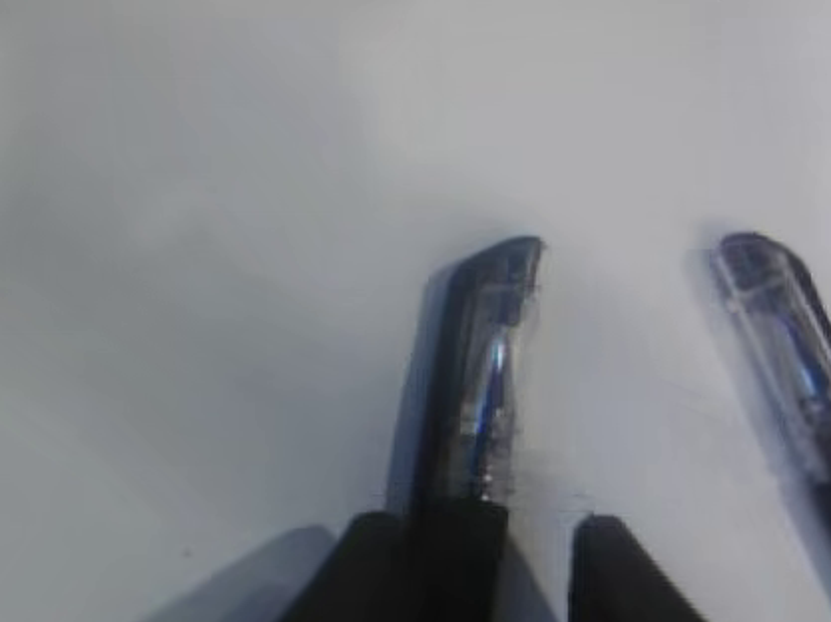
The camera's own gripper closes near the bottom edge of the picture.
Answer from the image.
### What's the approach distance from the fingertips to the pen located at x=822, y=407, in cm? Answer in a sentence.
In the gripper's forward direction, the gap from the tips to the pen located at x=822, y=407 measures 2.7 cm.

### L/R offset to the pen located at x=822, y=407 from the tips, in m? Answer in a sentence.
The lateral offset of the pen located at x=822, y=407 from the gripper fingertips is 0.048 m to the right.

